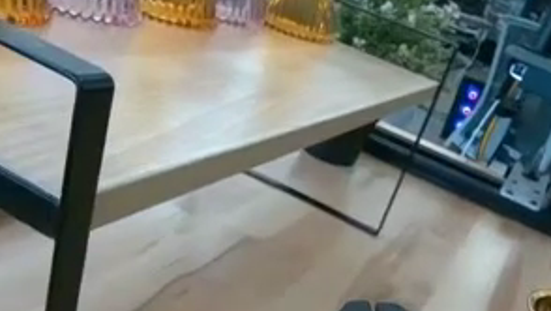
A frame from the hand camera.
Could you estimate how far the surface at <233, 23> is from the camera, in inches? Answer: 17.9 inches
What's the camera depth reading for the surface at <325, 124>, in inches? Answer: 12.1 inches
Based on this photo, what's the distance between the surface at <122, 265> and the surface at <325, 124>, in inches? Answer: 5.2 inches
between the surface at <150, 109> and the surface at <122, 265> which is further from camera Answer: The surface at <122, 265>
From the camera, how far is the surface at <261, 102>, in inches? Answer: 11.7 inches
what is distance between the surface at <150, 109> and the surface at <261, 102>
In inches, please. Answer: 2.7 inches
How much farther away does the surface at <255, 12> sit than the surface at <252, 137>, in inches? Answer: 9.0 inches
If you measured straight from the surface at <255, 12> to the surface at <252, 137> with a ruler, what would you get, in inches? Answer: 9.9 inches
